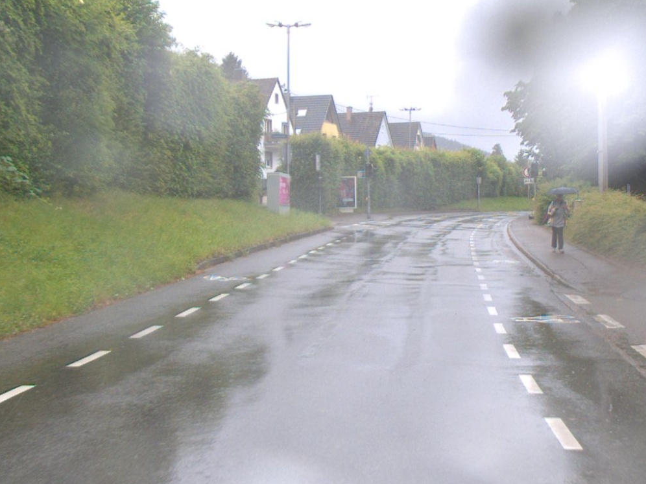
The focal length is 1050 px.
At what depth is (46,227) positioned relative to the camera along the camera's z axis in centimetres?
1961

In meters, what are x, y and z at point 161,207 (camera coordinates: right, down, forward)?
(-4.30, -0.88, 28.42)

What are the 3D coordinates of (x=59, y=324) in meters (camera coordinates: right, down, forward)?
(-3.20, 0.96, 13.11)

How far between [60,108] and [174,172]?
32.2ft

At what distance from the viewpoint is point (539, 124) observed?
66362 millimetres

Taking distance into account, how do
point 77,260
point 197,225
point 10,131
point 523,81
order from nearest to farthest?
point 77,260 < point 10,131 < point 197,225 < point 523,81

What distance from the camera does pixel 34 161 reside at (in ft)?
70.8

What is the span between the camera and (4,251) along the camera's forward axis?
51.6ft

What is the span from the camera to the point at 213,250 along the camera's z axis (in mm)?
23353

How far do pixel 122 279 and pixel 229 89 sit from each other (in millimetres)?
23983

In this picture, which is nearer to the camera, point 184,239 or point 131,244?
point 131,244

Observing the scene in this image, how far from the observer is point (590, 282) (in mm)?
19073

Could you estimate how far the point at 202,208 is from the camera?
31.5 metres

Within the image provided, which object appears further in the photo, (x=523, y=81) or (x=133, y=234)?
(x=523, y=81)

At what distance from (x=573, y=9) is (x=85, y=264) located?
39927mm

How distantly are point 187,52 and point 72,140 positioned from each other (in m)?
12.4

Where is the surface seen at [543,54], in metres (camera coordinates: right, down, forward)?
(16.51, -13.49, 77.36)

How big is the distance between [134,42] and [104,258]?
37.7 feet

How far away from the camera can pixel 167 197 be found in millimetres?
31292

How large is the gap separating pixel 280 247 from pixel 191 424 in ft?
72.5

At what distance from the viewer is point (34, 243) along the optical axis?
17.0m

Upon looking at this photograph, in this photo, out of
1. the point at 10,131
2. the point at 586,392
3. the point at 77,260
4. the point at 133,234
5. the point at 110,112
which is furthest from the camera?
the point at 110,112

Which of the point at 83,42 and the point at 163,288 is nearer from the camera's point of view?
the point at 163,288
